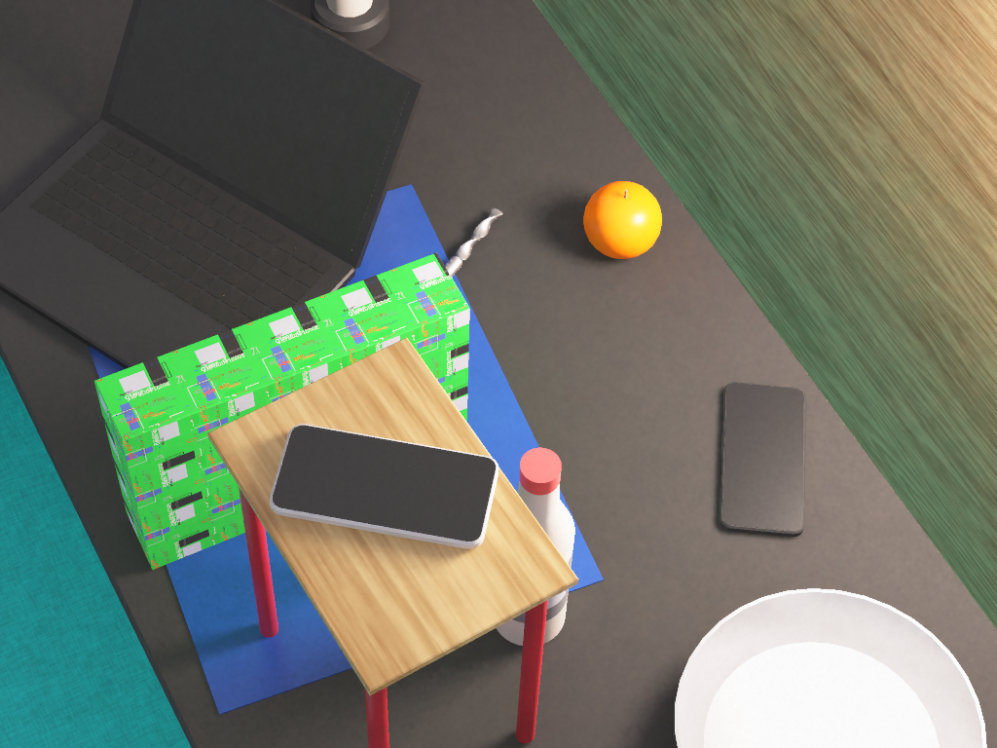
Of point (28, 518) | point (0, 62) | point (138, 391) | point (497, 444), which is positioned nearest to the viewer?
point (138, 391)

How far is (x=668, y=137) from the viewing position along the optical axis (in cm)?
242.8

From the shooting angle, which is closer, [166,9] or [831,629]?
[831,629]

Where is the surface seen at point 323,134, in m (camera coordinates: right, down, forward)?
(-0.155, -0.213, 1.845)

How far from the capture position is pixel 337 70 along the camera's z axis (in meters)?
1.821

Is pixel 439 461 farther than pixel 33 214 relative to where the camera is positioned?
No

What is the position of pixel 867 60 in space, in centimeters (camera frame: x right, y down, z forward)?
(34.6, -29.4, 194.7)

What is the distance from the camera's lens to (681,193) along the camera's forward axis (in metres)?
2.457

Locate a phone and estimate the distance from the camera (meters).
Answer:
[385, 486], 1.420 meters

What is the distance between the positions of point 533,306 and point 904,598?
0.420 meters

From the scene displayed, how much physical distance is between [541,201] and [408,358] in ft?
1.570

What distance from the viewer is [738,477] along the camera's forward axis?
5.771ft

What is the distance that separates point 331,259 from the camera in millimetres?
1870

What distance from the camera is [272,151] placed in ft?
6.151

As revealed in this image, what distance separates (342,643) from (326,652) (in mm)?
309

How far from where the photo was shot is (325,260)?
73.54 inches

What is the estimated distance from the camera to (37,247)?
186.9 centimetres

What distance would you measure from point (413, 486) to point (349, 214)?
49.2cm
